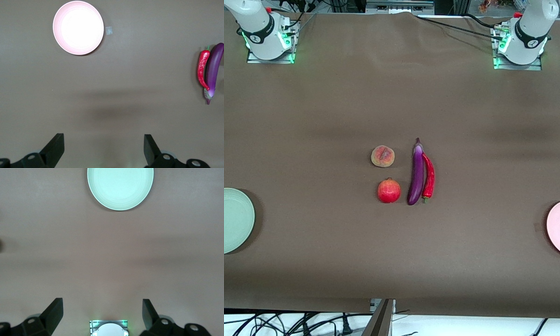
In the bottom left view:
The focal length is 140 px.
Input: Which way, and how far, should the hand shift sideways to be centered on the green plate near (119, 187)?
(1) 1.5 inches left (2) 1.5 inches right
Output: (2) 1.5 inches right
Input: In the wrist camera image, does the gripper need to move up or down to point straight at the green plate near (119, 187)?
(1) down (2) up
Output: (2) up
